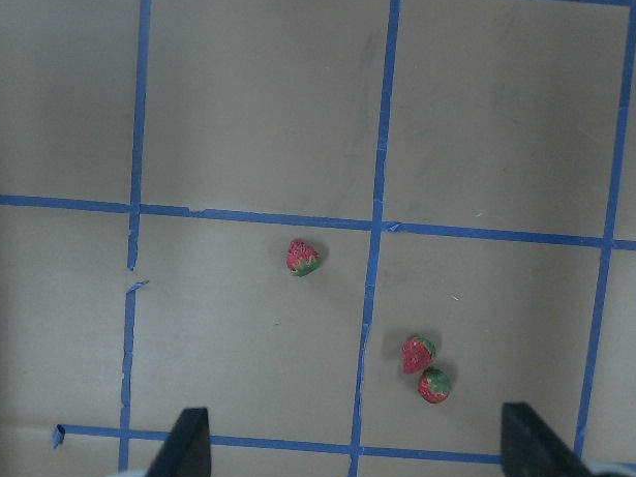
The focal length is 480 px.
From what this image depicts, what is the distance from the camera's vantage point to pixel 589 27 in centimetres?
47.1

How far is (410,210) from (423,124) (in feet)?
0.282

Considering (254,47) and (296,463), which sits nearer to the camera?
(254,47)

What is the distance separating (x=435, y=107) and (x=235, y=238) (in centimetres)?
23.9

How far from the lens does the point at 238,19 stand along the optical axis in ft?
1.532

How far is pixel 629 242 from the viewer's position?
490mm

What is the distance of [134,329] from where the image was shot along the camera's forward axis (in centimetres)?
49.2

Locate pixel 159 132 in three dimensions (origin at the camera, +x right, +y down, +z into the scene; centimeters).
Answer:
(-15.7, -10.4, 47.6)

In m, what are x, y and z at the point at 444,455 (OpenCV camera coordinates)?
(0.134, 0.231, 0.508)

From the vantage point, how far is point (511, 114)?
47.8 cm

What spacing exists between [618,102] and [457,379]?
32.2cm

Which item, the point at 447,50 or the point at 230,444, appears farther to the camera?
the point at 230,444

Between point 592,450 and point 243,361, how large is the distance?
38.3cm

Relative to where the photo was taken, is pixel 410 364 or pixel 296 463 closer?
pixel 410 364

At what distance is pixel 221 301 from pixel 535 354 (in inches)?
12.99

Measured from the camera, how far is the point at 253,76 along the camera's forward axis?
0.472 metres

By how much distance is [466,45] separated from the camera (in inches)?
18.56

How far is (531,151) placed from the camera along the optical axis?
481 mm

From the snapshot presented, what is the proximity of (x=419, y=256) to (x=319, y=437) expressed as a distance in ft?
0.715

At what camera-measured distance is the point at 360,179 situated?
18.97 inches

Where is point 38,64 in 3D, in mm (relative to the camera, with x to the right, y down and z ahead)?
(-274, -171, 469)
